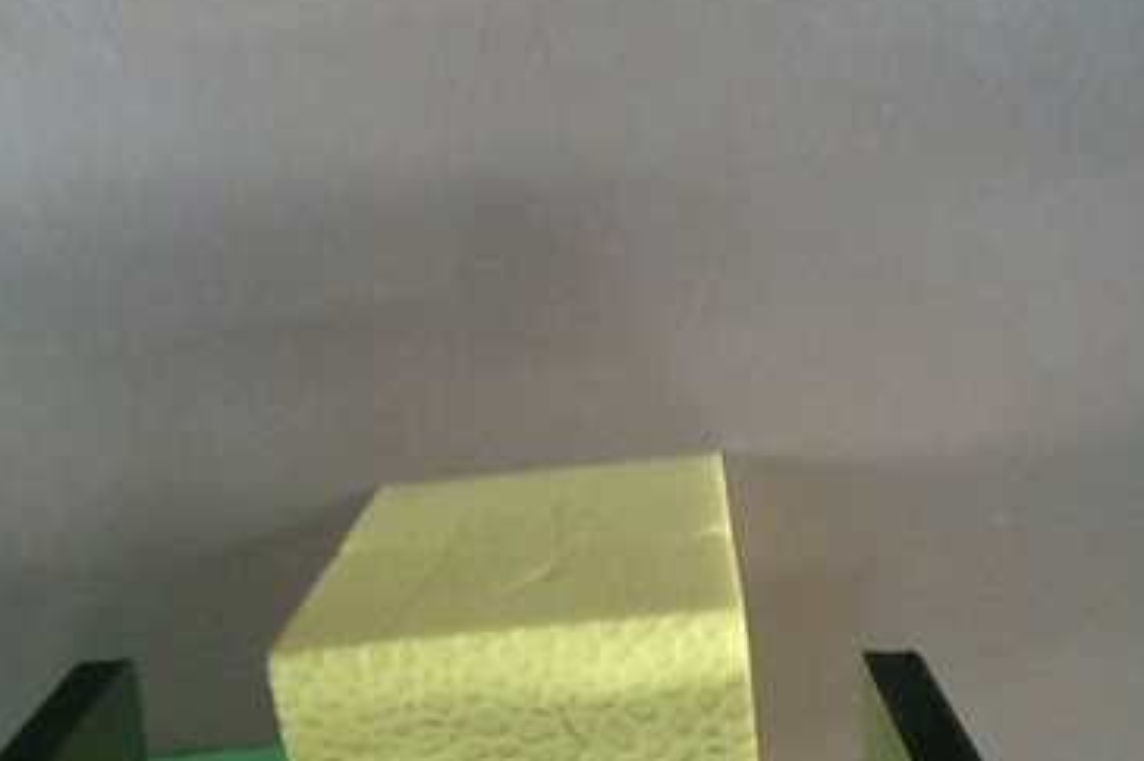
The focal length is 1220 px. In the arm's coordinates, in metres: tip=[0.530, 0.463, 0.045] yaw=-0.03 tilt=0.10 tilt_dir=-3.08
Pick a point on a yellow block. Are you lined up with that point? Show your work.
Yellow block: pixel (529, 734)
Spot straight below the gripper: (502, 677)
Gap right in the picture: about 0.007 m
Gap up in the picture: about 0.002 m
Picture right, in the arm's axes = (cos(yaw), sin(yaw)) = (cos(-0.03), sin(-0.03)) = (1.000, -0.030)
Picture up, in the arm's axes = (-sin(yaw), cos(yaw)) = (0.030, 1.000)
Move = gap right * picture right + gap up * picture up = 0.007 * (1.000, -0.030) + 0.002 * (0.030, 1.000) = (0.007, 0.002) m
Target = tip + move = (0.530, 0.463) + (0.007, 0.002) = (0.537, 0.465) m
Length of the move = sqrt(0.007^2 + 0.002^2) = 0.007 m
Lined up (within 0.02 m)? 0.007 < 0.02, so yes
